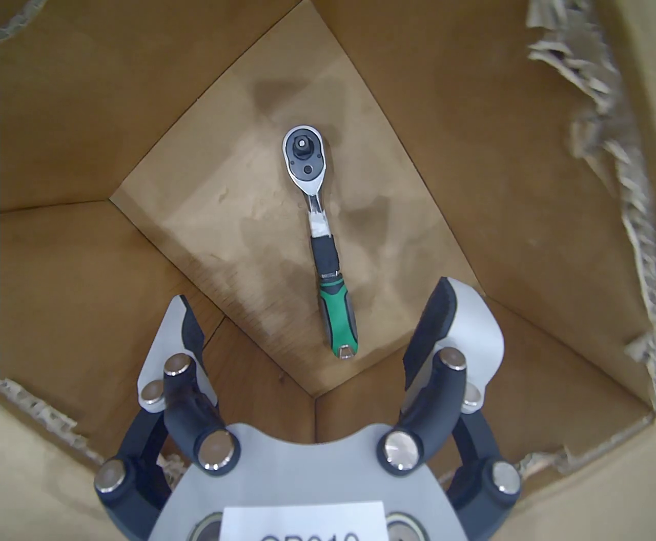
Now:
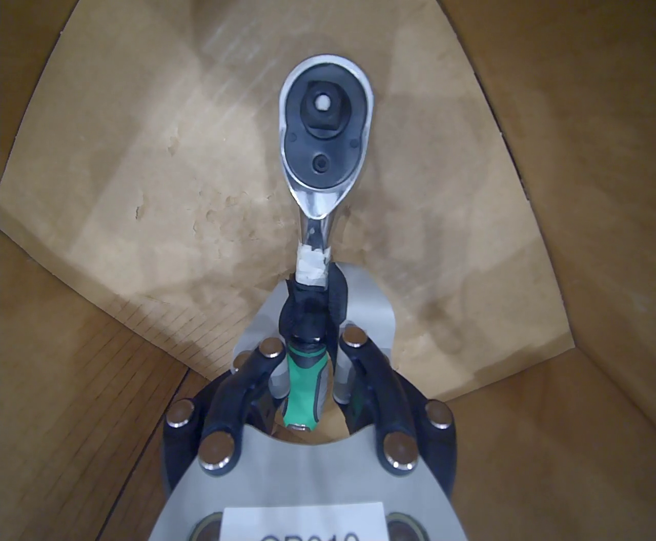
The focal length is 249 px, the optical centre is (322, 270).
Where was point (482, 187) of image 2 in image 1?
[407, 188]
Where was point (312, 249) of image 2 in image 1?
[315, 212]
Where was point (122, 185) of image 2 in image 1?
[213, 181]
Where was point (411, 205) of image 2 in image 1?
[371, 197]
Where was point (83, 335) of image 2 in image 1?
[167, 275]
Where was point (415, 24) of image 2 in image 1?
[368, 112]
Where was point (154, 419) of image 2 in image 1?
[208, 335]
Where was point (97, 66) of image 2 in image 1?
[213, 119]
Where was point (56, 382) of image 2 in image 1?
[155, 294]
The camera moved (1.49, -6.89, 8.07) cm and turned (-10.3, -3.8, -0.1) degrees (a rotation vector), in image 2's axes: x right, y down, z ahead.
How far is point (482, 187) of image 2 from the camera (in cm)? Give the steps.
Same point in image 1: (407, 188)
Lens distortion: small
Without the rotation = (407, 188) rotated by (10.3, 3.8, 0.1) degrees = (434, 132)
Disparity in y = 132 - 187 = -55 px
Pixels from centre = 132 - 270 = -138 px
Depth = (focal length * move down - pixels from centre * move ahead) / disparity = (249 * (-6.89) - (-138) * 8.07) / (-55) = (-1715.61 - (-1113.66)) / (-55) = -601.95 / (-55) = 10.9 cm
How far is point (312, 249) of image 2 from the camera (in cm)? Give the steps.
Same point in image 1: (315, 212)
Lens distortion: small
Without the rotation = (315, 212) rotated by (10.3, 3.8, 0.1) degrees = (332, 162)
Disparity in y = 162 - 249 = -87 px
Pixels from centre = 162 - 270 = -108 px
Depth = (focal length * move down - pixels from centre * move ahead) / disparity = (249 * (-6.89) - (-108) * 8.07) / (-87) = (-1715.61 - (-871.56)) / (-87) = -844.05 / (-87) = 9.7 cm
